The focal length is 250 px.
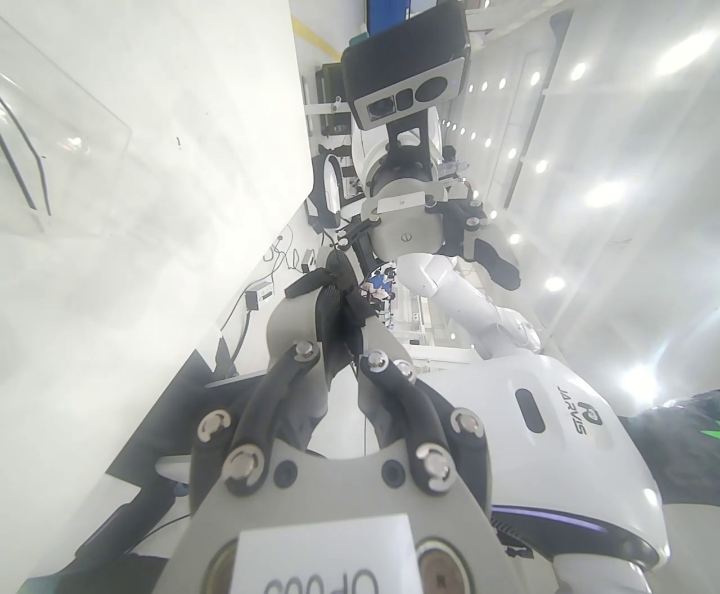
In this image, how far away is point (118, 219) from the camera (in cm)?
23.0

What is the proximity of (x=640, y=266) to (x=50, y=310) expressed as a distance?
207.42 inches

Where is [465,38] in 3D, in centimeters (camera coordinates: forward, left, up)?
(12.7, -6.0, 13.0)

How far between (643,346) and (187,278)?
17.412ft

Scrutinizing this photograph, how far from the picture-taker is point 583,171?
12.912 ft

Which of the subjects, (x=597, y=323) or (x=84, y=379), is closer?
(x=84, y=379)

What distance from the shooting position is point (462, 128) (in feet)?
20.315

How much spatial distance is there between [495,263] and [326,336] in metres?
0.119

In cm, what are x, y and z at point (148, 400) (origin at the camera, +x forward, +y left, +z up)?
(26.9, 21.2, -11.3)

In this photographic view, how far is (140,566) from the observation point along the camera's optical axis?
0.605 meters

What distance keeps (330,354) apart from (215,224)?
32.8 cm

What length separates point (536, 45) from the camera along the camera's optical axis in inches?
178.47

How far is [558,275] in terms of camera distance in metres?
4.415

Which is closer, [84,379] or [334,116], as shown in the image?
[84,379]

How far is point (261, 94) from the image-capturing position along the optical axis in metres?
0.465

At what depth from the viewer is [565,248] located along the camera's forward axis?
4278 millimetres

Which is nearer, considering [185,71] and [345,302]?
[345,302]

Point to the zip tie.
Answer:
(301, 286)
